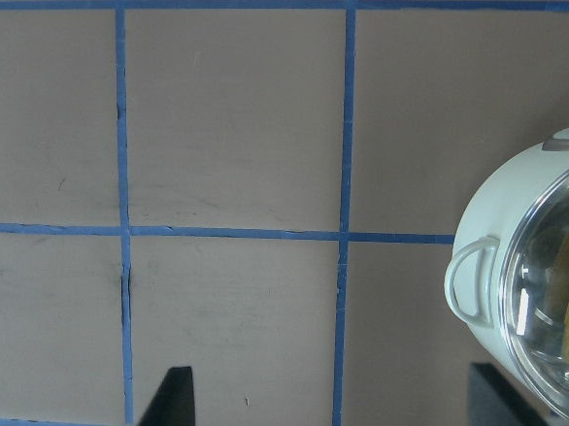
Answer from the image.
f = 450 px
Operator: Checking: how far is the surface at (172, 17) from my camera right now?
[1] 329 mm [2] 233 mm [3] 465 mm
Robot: [3] 465 mm
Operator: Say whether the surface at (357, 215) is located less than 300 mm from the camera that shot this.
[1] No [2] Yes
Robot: [1] No
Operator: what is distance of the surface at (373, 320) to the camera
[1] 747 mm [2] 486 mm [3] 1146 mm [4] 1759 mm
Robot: [2] 486 mm
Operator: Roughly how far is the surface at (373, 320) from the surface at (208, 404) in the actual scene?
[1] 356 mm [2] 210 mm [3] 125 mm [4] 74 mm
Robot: [2] 210 mm
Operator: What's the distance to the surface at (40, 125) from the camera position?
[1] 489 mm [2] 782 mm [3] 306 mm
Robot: [1] 489 mm
